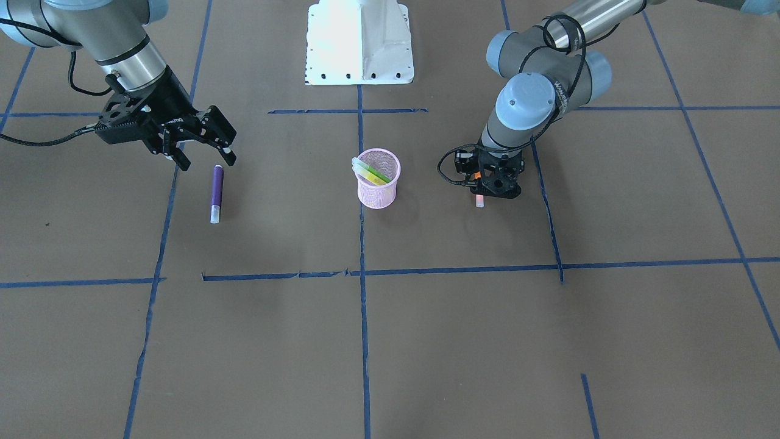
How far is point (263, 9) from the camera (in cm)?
112.0
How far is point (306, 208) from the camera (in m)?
0.89
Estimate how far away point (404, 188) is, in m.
0.92
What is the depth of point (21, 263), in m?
0.81
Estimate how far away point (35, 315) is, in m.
0.78
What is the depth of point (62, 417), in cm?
71.1
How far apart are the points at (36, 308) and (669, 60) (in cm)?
155.5
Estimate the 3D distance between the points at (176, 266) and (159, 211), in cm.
13.4
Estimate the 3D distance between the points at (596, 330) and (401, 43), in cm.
80.0
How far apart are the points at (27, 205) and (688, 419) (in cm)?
133.5
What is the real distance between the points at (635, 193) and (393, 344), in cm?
62.9
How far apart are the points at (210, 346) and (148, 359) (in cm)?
10.7
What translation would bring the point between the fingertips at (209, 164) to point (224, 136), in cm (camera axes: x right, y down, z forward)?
5.3, -3.4, -7.0
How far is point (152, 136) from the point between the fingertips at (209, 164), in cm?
9.5
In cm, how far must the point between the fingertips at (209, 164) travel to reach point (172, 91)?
15.3
